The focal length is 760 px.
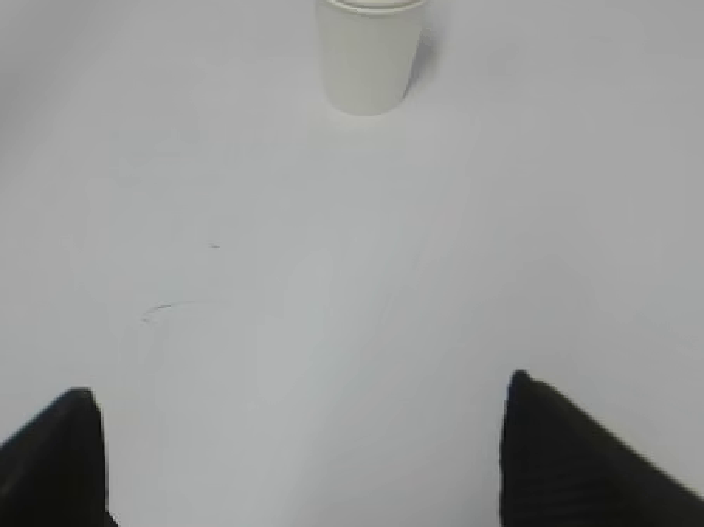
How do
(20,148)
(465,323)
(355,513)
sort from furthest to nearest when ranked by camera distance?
(20,148) > (465,323) > (355,513)

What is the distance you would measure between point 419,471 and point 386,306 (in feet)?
0.29

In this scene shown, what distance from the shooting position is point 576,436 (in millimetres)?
99

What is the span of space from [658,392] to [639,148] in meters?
0.17

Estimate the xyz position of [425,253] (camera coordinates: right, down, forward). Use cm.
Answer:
(4.0, -0.6, 42.1)

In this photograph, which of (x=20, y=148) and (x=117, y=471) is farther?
(x=20, y=148)

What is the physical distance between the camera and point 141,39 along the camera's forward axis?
510mm

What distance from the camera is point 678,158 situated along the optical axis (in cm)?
47.1

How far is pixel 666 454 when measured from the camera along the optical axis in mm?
362

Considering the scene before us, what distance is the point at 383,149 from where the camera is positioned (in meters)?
0.47

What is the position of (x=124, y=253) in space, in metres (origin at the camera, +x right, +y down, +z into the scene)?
(-0.124, -0.006, 0.410)

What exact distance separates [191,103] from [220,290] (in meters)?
0.14

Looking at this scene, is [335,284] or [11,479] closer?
[11,479]

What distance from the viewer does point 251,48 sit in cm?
51.0

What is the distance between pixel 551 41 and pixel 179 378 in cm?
34.2

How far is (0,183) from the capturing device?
0.43 meters

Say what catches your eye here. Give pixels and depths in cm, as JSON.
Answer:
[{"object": "small dark scuff", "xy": [155, 310], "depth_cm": 39.1}, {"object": "cup", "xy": [372, 19], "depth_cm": 41.5}]

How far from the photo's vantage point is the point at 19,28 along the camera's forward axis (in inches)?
20.11
